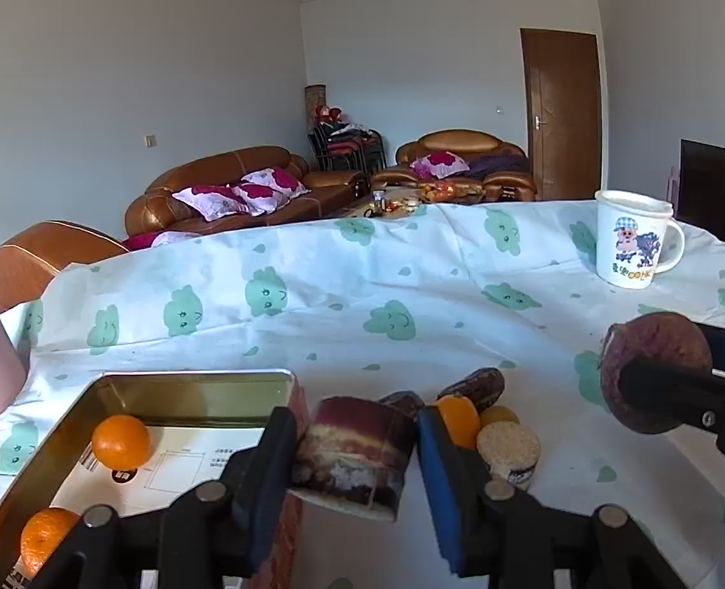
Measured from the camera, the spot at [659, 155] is 247.4 cm away.
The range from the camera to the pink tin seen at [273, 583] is 11.6 cm.
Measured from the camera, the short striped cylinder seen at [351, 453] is 9.7 cm away.
